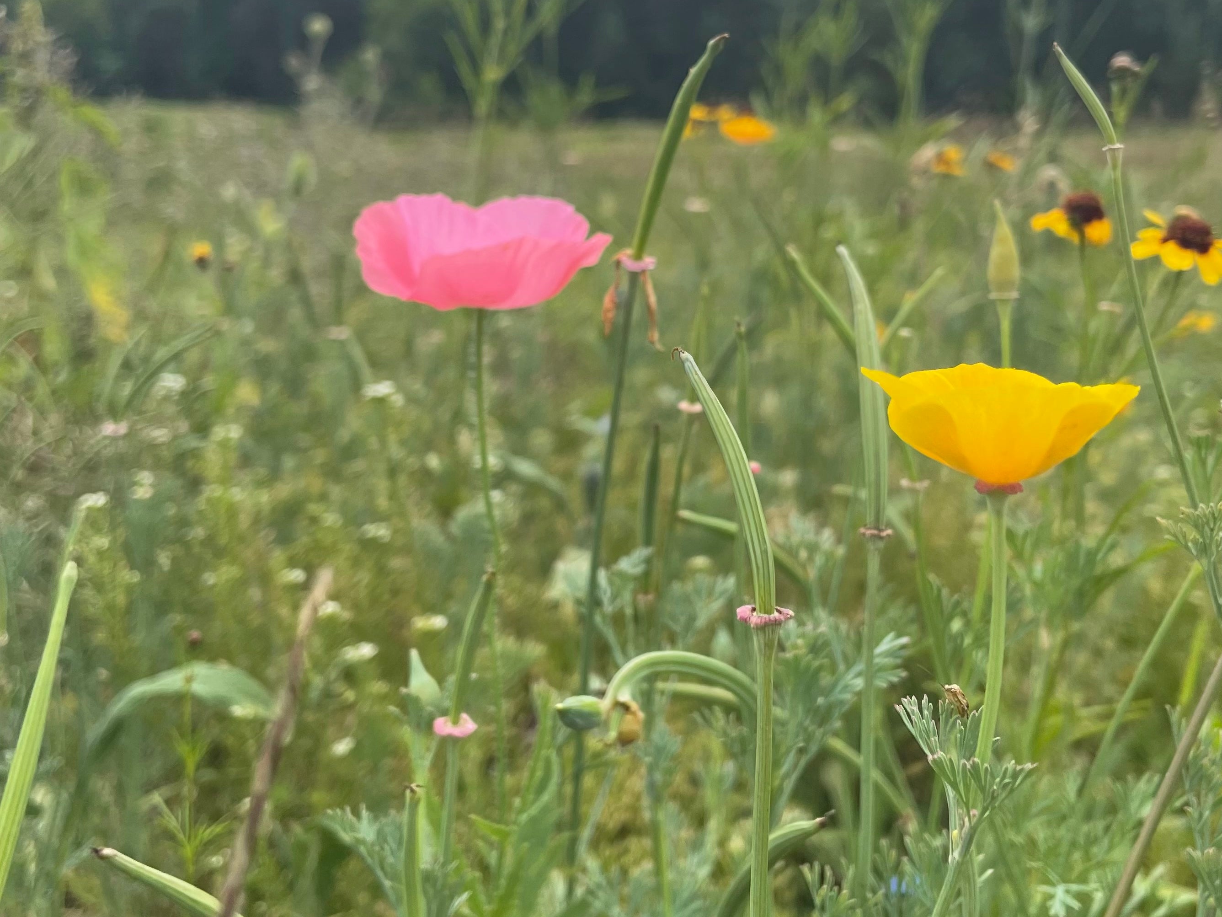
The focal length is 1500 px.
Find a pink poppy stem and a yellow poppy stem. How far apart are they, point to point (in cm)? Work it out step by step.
Pink poppy stem: pixel (493, 555), depth ~ 34.9 cm
Yellow poppy stem: pixel (995, 620), depth ~ 25.1 cm
Gap in the image plane ~ 9.7 cm
Depth gap = 34.9 - 25.1 = 9.8 cm
Straight-line distance = sqrt(gap in the image plane**2 + depth gap**2) = sqrt(9.7**2 + 9.8**2) = 13.8 cm
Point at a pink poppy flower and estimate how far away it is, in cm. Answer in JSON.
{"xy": [474, 250], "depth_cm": 32.9}
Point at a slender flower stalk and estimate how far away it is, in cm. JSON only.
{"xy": [1130, 266], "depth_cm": 27.8}
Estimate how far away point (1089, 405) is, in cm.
26.0
